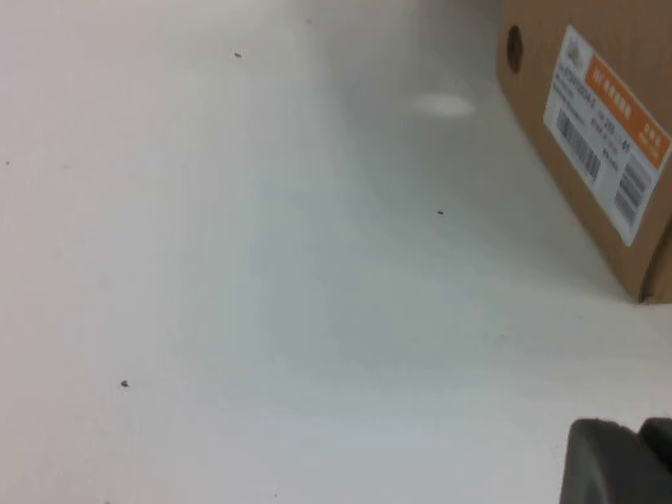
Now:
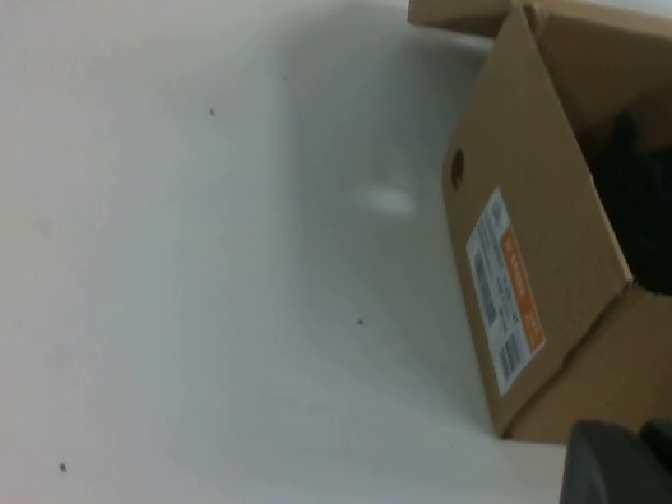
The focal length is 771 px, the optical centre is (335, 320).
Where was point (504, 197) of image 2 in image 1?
[578, 30]
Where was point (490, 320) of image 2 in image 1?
[593, 174]
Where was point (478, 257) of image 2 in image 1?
[562, 116]
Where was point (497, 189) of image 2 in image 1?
[569, 27]
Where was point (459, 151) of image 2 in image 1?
[513, 28]
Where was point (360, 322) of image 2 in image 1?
[439, 212]
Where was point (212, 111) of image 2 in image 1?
[236, 58]
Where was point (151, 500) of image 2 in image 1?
[231, 406]
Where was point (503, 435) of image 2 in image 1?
[640, 296]
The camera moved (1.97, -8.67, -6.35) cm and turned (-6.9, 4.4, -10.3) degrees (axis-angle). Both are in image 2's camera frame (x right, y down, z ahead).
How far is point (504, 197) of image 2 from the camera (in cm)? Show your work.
In image 1: (578, 30)
Lens distortion: small
With the camera's turn undone = (578, 30) rotated by (6.9, -4.4, 10.3) degrees = (582, -27)
Disparity in y = -27 − 197 = -224 px
Pixels from centre = -27 − 320 = -347 px
Depth = (focal length × move down − pixels from centre × move ahead) / disparity = (771 × (-8.67) − (-347) × (-6.35)) / (-224) = (-6684.57 − 2203.45) / (-224) = -8888.02 / (-224) = 39.7 cm
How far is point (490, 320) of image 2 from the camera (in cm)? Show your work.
In image 1: (593, 174)
Lens distortion: small
With the camera's turn undone = (593, 174) rotated by (6.9, -4.4, 10.3) degrees = (565, 124)
Disparity in y = 124 − 320 = -196 px
Pixels from centre = 124 − 320 = -196 px
Depth = (focal length × move down − pixels from centre × move ahead) / disparity = (771 × (-8.67) − (-196) × (-6.35)) / (-196) = (-6684.57 − 1244.6) / (-196) = -7929.17 / (-196) = 40.5 cm
